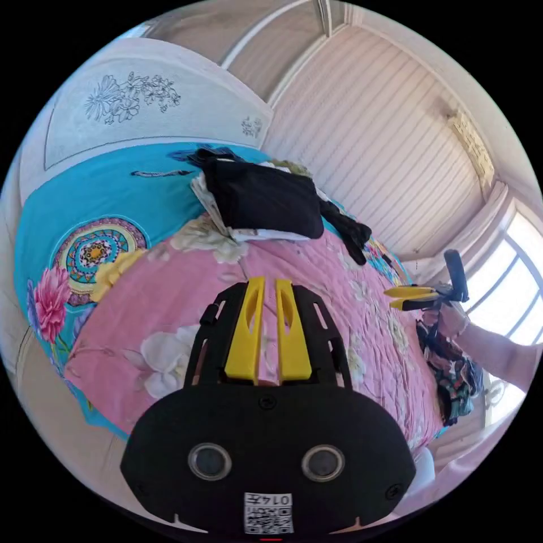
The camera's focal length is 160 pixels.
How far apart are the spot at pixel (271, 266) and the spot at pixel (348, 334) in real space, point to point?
9.0 inches
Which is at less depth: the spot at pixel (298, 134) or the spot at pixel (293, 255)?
The spot at pixel (293, 255)
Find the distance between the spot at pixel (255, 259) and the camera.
12.2 inches
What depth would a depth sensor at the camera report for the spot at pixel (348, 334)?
12.5 inches
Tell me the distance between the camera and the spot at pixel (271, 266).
12.8 inches
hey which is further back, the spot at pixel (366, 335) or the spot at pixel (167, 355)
The spot at pixel (366, 335)
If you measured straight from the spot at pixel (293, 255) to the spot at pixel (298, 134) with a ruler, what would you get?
64.1 inches
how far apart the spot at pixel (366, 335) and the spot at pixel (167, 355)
17.0 inches
